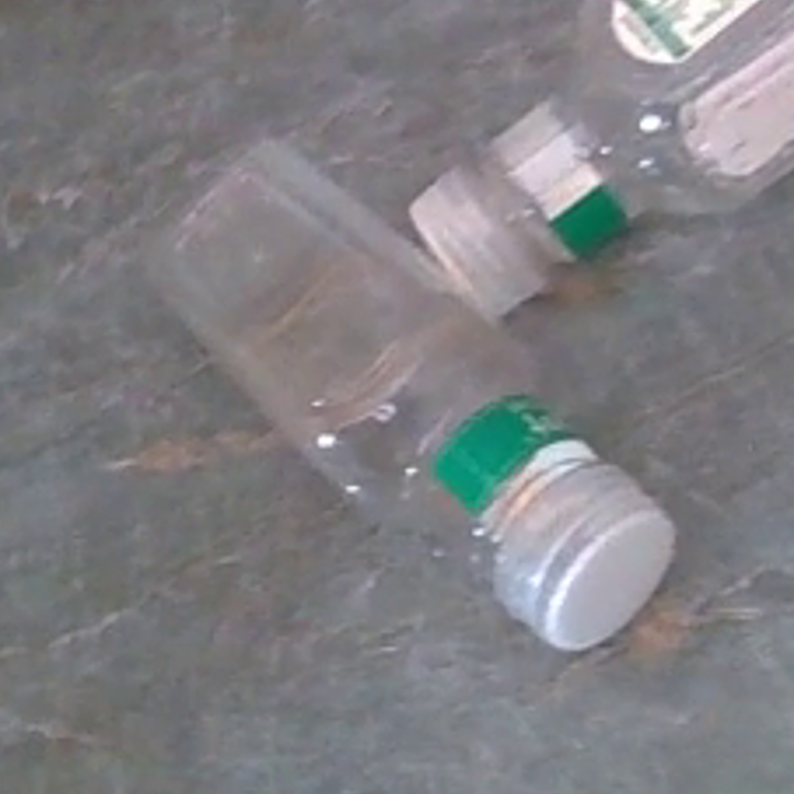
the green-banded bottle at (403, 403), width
5.9 centimetres
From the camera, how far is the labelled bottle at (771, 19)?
33.2 centimetres
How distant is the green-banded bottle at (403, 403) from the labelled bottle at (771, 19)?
12.9 centimetres
